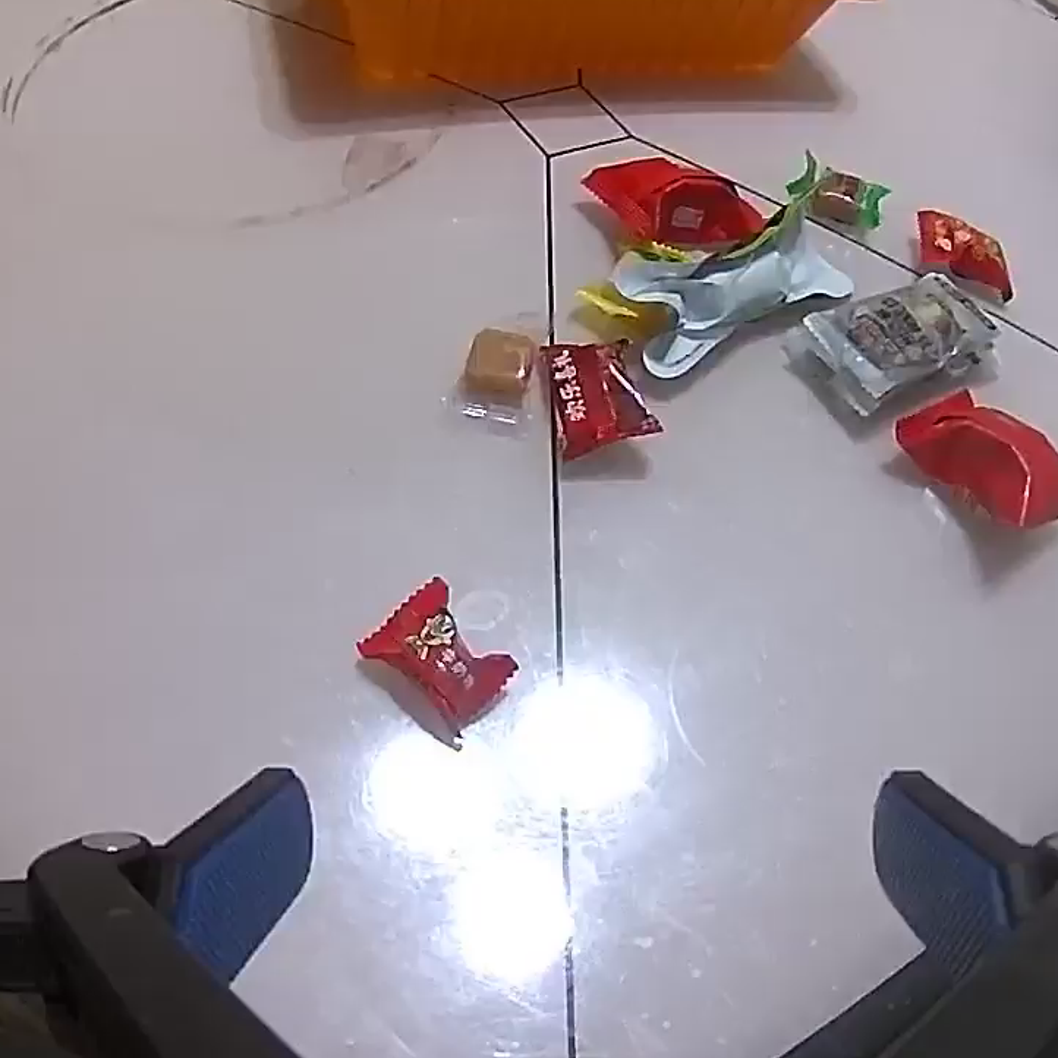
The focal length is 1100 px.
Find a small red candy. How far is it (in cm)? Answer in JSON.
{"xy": [421, 642], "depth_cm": 30.2}
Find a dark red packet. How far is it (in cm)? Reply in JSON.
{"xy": [592, 397], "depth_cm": 36.9}
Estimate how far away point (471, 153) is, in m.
0.454
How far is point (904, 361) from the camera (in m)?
0.394
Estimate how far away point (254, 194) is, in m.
0.419
